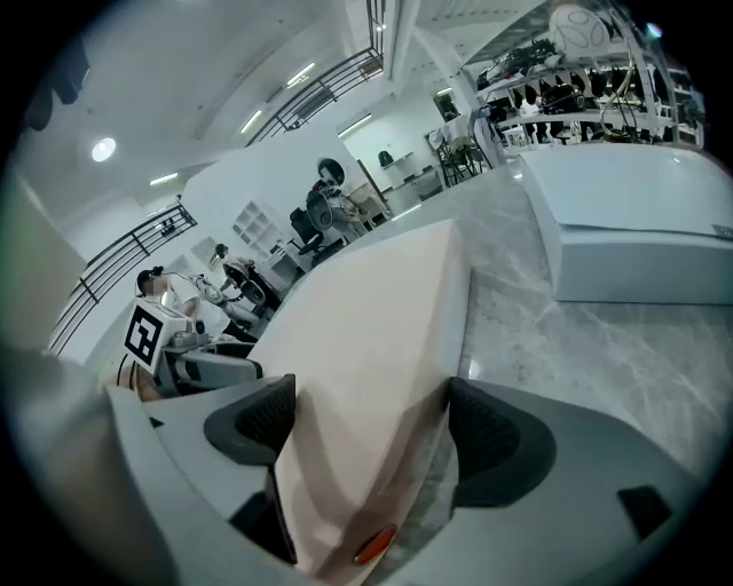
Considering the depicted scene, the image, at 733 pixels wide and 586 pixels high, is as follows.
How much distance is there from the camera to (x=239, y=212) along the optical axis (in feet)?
9.859

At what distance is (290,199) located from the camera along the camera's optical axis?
9.776 feet

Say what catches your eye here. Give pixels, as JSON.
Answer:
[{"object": "white box", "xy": [631, 219]}]

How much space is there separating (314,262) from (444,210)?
353.7cm

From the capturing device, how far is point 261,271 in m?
3.211

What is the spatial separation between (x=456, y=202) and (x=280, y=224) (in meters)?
3.741

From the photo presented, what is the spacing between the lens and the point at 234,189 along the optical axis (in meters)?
2.714

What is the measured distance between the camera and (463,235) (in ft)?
0.737

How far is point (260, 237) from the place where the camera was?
3349 millimetres

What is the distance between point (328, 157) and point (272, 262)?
7.557 ft

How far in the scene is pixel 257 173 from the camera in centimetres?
259.1

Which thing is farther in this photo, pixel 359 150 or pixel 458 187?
pixel 359 150

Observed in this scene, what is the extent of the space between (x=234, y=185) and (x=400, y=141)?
14.879 ft

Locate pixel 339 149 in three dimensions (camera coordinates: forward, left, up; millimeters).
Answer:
(2500, 553, 2571)

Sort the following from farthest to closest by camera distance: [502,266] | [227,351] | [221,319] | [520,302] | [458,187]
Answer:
[221,319] → [458,187] → [227,351] → [502,266] → [520,302]

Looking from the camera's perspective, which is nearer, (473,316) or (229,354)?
(473,316)

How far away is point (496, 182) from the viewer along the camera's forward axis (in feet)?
0.932

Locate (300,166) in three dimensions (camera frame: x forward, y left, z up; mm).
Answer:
(2614, 1290, 2352)
